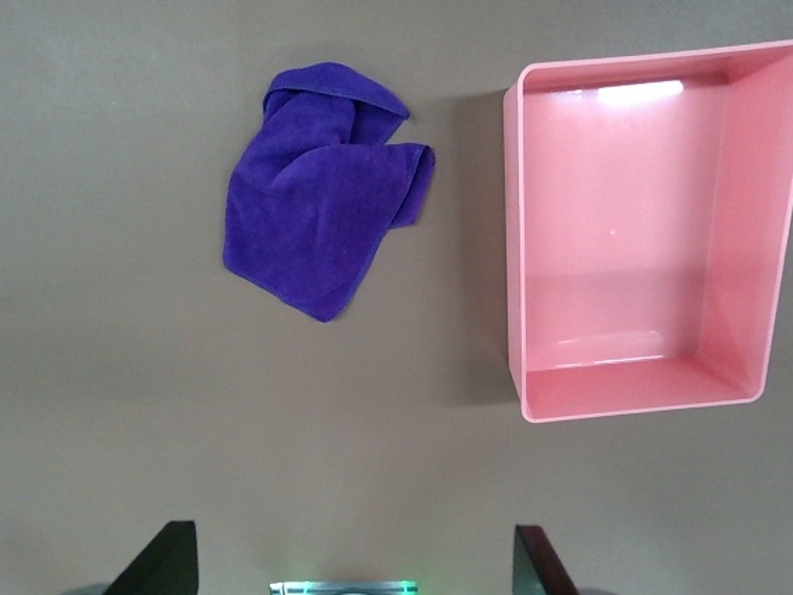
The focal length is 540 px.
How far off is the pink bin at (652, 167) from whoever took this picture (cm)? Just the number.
54.8
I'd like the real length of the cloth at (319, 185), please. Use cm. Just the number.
23.5
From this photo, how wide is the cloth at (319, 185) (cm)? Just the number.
16.2
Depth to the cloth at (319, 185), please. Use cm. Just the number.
52.1
